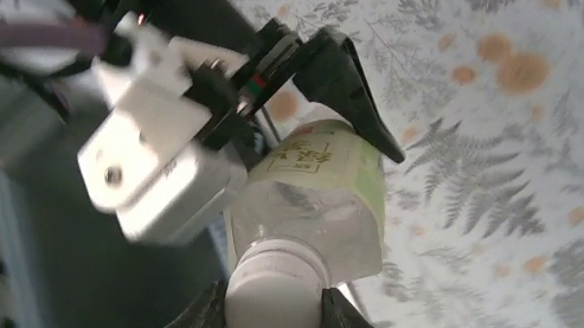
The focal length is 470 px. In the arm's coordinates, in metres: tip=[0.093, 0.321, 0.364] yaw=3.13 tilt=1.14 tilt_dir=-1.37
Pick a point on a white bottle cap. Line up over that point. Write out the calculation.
White bottle cap: at (273, 302)
Going straight down, the gripper lands at: (275, 293)
Error right in the image ~ 0.007 m
Error up in the image ~ -0.005 m
Image right, in the arm's axes = (cos(yaw), sin(yaw)) = (cos(3.13), sin(3.13)) = (-1.000, 0.012)
Image up, in the arm's axes = (-sin(yaw), cos(yaw)) = (-0.012, -1.000)
Move = error right * image right + error up * image up = 0.007 * (-1.000, 0.012) + (-0.005) * (-0.012, -1.000) = (-0.007, 0.005) m
New position = tip + move = (0.093, 0.321) + (-0.007, 0.005) = (0.086, 0.326) m
Distance to move = sqrt((-0.007)**2 + 0.005**2) = 0.009 m
Already lined up (within 0.02 m)? 0.009 < 0.02, so yes
